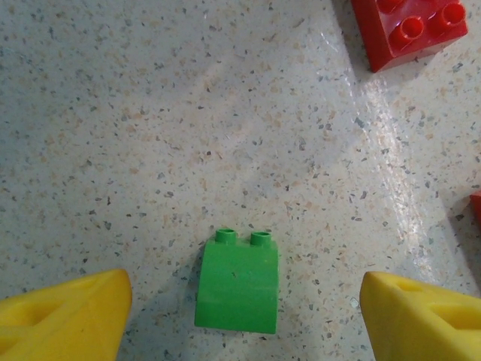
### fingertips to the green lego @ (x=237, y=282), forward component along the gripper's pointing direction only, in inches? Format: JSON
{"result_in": 0.7}

